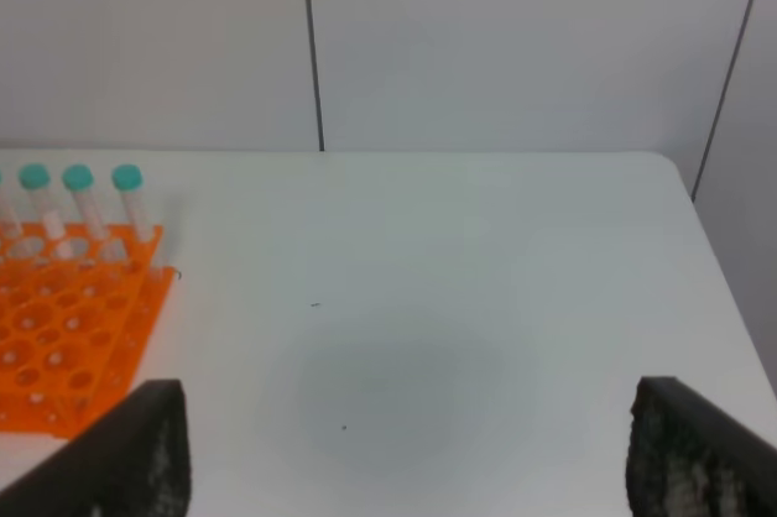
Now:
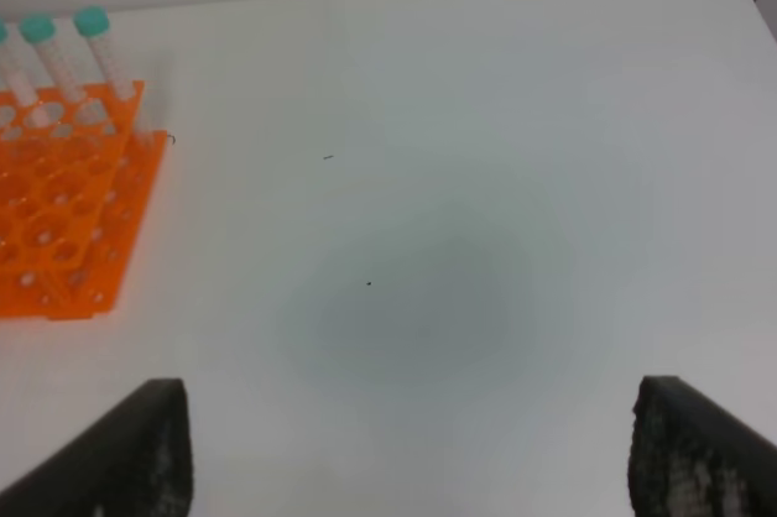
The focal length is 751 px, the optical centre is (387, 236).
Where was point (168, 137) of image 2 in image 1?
[175, 273]
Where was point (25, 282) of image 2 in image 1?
[35, 399]
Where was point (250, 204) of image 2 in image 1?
[243, 343]
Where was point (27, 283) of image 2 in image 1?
[37, 401]
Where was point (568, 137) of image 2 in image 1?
[526, 307]
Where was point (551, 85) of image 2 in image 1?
[514, 258]
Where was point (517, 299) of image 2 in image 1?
[472, 453]
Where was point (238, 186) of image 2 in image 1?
[233, 324]
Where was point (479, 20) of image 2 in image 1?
[456, 191]
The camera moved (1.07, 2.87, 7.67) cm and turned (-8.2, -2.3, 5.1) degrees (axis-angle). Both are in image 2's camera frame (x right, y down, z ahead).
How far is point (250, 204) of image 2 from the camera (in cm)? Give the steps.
Same point in image 1: (243, 343)
Lens distortion: small
Without the rotation = (243, 343) rotated by (8.2, 2.3, -5.1) degrees = (281, 245)
Parallax in y = 245 − 204 = 41 px
Pixels from centre = 245 − 236 = 9 px
Depth = (focal length × move down − pixels from centre × move ahead) ÷ parallax = (751 × 2.87 − 9 × 7.67) ÷ 41 = (2155.37 − 69.03) ÷ 41 = 2086.34 ÷ 41 = 50.9 cm
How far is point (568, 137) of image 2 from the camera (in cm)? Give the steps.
Same point in image 1: (526, 307)
Lens distortion: small
Without the rotation = (526, 307) rotated by (8.2, 2.3, -5.1) degrees = (558, 185)
Parallax in y = 185 − 137 = 48 px
Pixels from centre = 185 − 236 = -51 px
Depth = (focal length × move down − pixels from centre × move ahead) ÷ parallax = (751 × 2.87 − (-51) × 7.67) ÷ 48 = (2155.37 − (-391.17)) ÷ 48 = 2546.54 ÷ 48 = 53.1 cm
